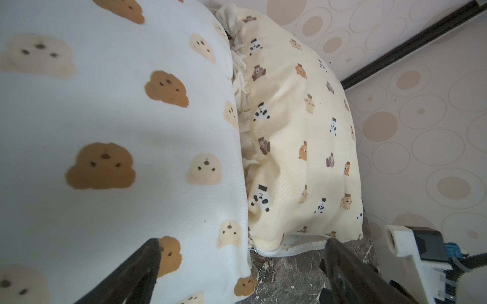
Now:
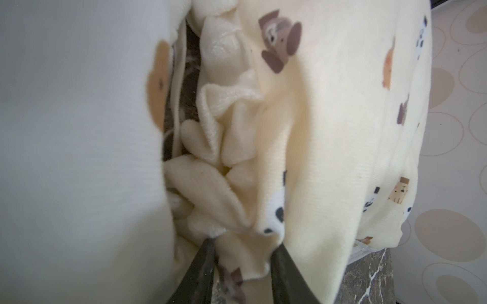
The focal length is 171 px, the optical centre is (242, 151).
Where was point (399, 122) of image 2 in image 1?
[328, 166]
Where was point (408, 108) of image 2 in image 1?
[333, 158]
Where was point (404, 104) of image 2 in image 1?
[329, 157]
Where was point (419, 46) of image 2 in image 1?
[333, 130]
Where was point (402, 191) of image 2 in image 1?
[347, 201]
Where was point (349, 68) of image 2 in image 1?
[291, 160]
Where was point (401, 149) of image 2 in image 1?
[338, 178]
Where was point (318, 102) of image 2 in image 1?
[282, 173]
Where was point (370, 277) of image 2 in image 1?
hidden
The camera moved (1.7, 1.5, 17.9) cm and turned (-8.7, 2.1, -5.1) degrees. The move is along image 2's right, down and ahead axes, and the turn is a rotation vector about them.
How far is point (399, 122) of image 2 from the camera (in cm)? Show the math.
Match in image 1: (328, 166)
Lens distortion: small
Without the rotation = (328, 166) rotated by (8.7, -2.1, 5.1) degrees = (319, 147)
Disparity in x = 319 - 399 = -80 px
Pixels from centre = 319 - 242 = 77 px
Depth = (focal length * move right - pixels from centre * move ahead) / disparity = (171 * 1.7 - 77 * 17.9) / (-80) = (290.7 - 1378.3) / (-80) = -1087.6 / (-80) = 13.6 cm
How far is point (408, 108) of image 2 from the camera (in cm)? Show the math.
Match in image 1: (333, 158)
Lens distortion: small
Without the rotation = (333, 158) rotated by (8.7, -2.1, 5.1) degrees = (325, 140)
Disparity in x = 325 - 408 = -83 px
Pixels from centre = 325 - 242 = 83 px
Depth = (focal length * move right - pixels from centre * move ahead) / disparity = (171 * 1.7 - 83 * 17.9) / (-83) = (290.7 - 1485.7) / (-83) = -1195 / (-83) = 14.4 cm
